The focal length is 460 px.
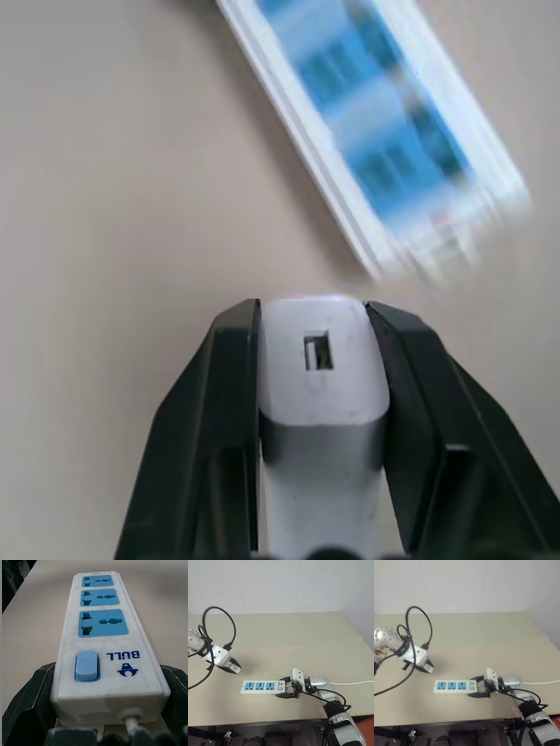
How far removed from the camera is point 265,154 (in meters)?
0.20

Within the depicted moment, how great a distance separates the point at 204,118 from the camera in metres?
0.20

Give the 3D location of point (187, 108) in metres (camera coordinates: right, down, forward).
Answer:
(-0.041, -0.077, 0.205)

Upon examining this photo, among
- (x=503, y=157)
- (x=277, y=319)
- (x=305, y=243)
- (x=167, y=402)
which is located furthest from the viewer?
(x=305, y=243)

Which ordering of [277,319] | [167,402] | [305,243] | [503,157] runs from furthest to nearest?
[305,243]
[503,157]
[277,319]
[167,402]

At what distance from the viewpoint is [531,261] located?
0.550 ft

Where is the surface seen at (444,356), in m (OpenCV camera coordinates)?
(0.026, 0.012, 0.073)

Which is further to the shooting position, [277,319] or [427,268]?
[427,268]

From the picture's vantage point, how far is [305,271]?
7.44 inches

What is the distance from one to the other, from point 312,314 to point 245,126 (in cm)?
13.1

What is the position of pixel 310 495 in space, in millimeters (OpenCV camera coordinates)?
(5, 38, 81)

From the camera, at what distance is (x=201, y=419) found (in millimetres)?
63

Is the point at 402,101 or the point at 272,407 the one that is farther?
the point at 402,101

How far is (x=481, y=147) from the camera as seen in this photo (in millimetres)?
148

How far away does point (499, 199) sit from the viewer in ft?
0.48

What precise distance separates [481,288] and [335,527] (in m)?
0.12

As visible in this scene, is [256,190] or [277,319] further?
[256,190]

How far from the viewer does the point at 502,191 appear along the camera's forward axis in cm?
14.6

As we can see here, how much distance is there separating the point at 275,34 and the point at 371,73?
38 millimetres

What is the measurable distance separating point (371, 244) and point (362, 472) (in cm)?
9.4

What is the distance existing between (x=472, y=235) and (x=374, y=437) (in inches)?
4.81

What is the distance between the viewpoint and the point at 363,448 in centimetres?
7.5

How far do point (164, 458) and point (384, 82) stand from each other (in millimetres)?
140
